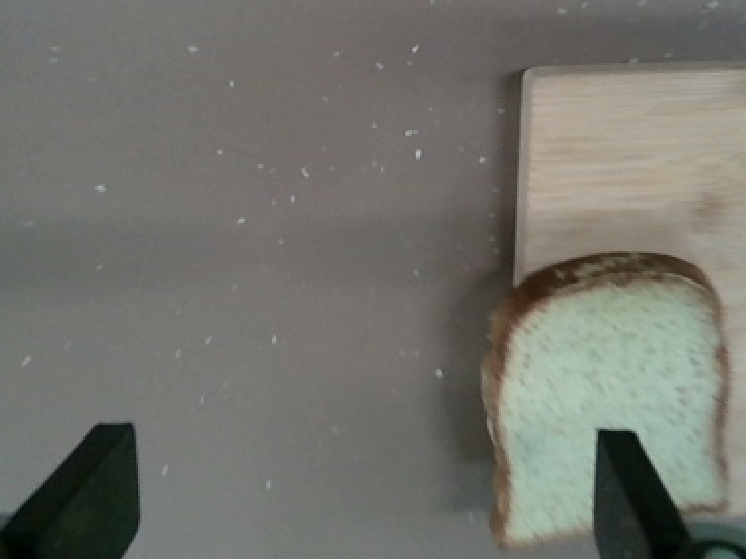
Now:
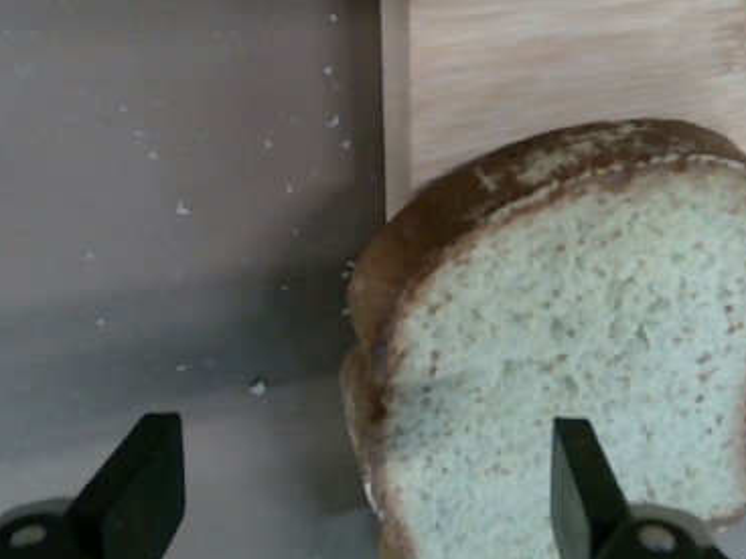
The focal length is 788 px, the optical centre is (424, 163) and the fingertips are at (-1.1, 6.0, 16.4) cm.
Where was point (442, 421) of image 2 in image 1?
[529, 393]
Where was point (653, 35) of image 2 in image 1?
[652, 211]
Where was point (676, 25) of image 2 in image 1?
[665, 207]
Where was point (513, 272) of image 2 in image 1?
[568, 320]
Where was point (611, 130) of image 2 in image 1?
[626, 256]
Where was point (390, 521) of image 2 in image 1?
[498, 448]
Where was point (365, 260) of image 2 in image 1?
[498, 306]
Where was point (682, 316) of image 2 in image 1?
[665, 361]
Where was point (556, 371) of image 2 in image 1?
[592, 379]
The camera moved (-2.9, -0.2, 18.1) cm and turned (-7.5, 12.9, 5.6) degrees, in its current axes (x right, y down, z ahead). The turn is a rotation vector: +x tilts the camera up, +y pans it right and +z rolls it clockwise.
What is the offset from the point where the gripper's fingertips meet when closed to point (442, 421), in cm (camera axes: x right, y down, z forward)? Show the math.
Same point in image 1: (529, 393)
Lens distortion: small
With the camera's turn undone = (529, 393) rotated by (7.5, -12.9, -5.6) degrees = (367, 281)
Parallax in y = 281 - 421 = -140 px
Pixels from centre = 281 - 163 = 118 px
Depth = (focal length * move down - pixels from centre * move ahead) / parallax = (788 * (-0.2) - 118 * 18.1) / (-140) = (-157.6 - 2135.8) / (-140) = -2293.4 / (-140) = 16.4 cm
Right of the camera = (x - centre x) * depth / focal length = (442 - 424) * 16.4 / 788 = 0.4 cm
Down from the camera = (y - centre y) * depth / focal length = (421 - 163) * 16.4 / 788 = 5.4 cm
Offset = (right, down, depth) - fingertips = (0.4, 5.4, 16.4) - (-1.1, 6.0, 16.4) = (1.5, -0.6, 0.0) cm
Between the fingers? yes
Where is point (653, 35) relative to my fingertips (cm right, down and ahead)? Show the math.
Same point in image 1: (652, 211)
Lens distortion: small
With the camera's turn undone = (652, 211) rotated by (7.5, -12.9, -5.6) degrees = (467, 94)
Parallax in x = 467 - 653 = -186 px
Pixels from centre = 467 - 424 = 43 px
Depth = (focal length * move right - pixels from centre * move ahead) / parallax = (788 * (-2.9) - 43 * 18.1) / (-186) = (-2285.2 - 778.3) / (-186) = -3063.5 / (-186) = 16.5 cm
Right of the camera = (x - centre x) * depth / focal length = (653 - 424) * 16.5 / 788 = 4.8 cm
Down from the camera = (y - centre y) * depth / focal length = (35 - 163) * 16.5 / 788 = -2.7 cm
Offset = (right, down, depth) - fingertips = (4.8, -2.7, 16.5) - (-1.1, 6.0, 16.4) = (5.9, -8.7, 0.1) cm
Between the fingers? no
